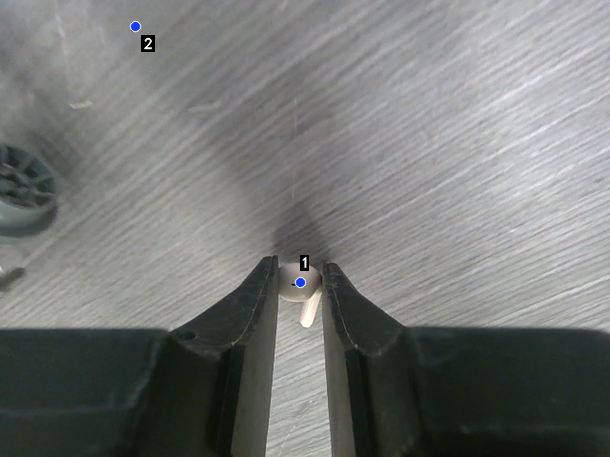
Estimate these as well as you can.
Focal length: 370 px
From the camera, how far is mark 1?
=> 5.8 inches.
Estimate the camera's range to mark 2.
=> 4.9 inches.
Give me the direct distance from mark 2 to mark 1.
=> 4.2 inches.
